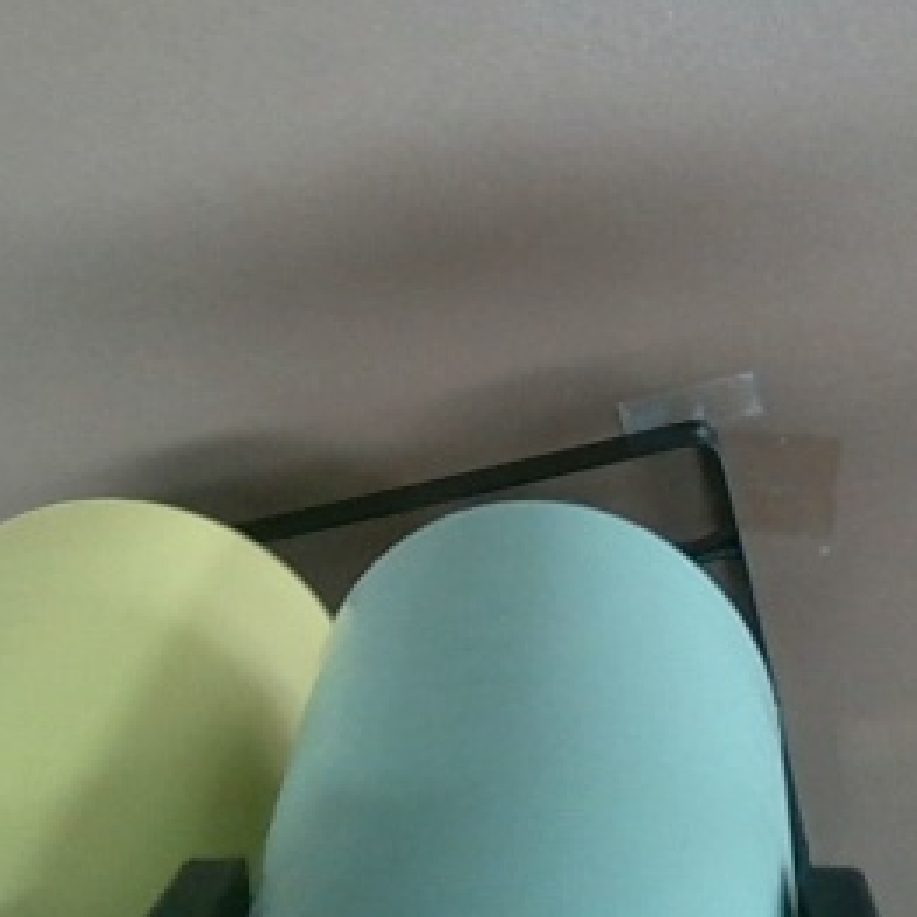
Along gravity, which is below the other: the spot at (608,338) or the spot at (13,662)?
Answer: the spot at (608,338)
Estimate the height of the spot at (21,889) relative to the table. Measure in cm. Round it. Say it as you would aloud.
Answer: sixteen centimetres
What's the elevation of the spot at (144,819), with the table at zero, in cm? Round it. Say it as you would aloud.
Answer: fourteen centimetres
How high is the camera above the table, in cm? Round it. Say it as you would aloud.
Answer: twenty-nine centimetres
